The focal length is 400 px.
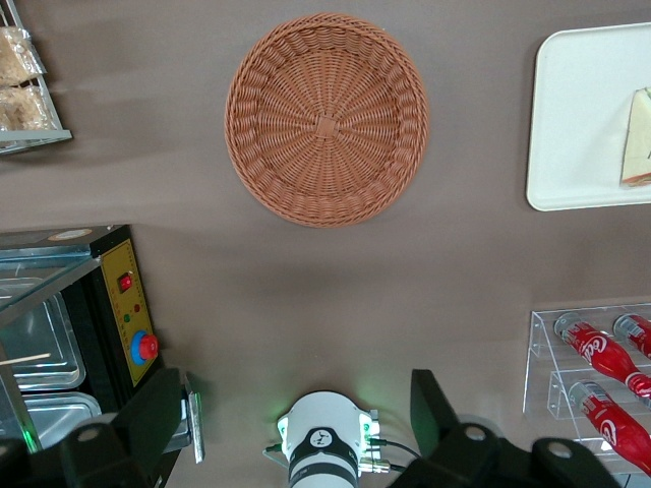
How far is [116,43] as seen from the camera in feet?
1.913

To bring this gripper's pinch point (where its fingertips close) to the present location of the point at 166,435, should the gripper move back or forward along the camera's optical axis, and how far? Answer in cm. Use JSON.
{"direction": "back", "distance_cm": 2.6}

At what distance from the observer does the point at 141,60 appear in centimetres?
59.0

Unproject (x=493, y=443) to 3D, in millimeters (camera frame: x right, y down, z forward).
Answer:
(42, 50, 100)

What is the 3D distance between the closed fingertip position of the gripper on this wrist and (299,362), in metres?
0.614

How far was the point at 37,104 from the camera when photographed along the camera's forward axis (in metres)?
0.572

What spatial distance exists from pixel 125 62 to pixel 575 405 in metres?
0.927

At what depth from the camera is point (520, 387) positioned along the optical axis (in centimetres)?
76.4

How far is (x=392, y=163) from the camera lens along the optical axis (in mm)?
604

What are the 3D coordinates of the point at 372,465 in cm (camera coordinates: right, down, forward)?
(8.9, 43.4, 78.8)

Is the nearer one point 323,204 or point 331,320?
point 323,204

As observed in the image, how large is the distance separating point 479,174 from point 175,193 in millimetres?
499

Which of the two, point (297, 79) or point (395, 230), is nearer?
point (297, 79)

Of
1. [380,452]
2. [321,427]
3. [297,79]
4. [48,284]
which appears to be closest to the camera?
[48,284]

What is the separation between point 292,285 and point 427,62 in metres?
0.419

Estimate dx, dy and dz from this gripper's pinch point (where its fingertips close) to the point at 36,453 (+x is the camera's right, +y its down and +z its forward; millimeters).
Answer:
(-68, 4, -56)

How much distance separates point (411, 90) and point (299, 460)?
59.0 centimetres

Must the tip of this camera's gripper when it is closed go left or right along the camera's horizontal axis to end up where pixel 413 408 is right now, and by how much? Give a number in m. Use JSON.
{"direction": "right", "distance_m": 0.043}

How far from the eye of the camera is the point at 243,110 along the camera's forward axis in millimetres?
573

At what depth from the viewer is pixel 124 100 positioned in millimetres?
608

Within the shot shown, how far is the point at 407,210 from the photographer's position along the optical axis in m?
0.657

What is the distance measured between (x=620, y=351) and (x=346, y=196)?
482 millimetres

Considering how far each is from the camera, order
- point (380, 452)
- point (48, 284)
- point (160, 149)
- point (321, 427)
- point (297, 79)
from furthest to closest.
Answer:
point (380, 452) → point (321, 427) → point (160, 149) → point (297, 79) → point (48, 284)

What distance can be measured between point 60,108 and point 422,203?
1.950 feet

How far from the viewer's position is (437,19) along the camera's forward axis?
567mm

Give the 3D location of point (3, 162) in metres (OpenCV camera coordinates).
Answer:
(-0.530, -0.142, 0.641)

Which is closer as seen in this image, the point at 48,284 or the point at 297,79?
the point at 48,284
